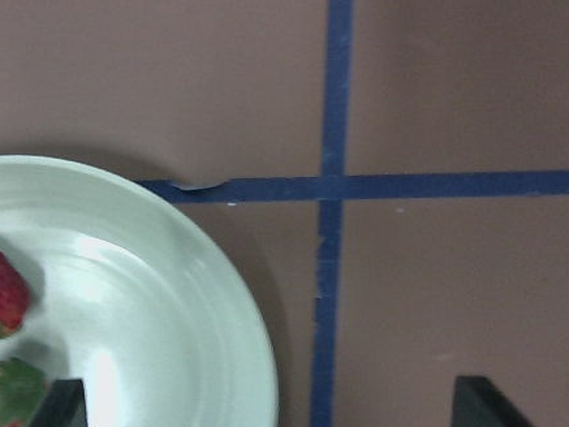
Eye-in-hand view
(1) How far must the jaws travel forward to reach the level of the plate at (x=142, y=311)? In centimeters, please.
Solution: 9.0 cm from the fingertips.
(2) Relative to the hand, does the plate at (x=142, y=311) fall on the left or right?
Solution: The answer is left.
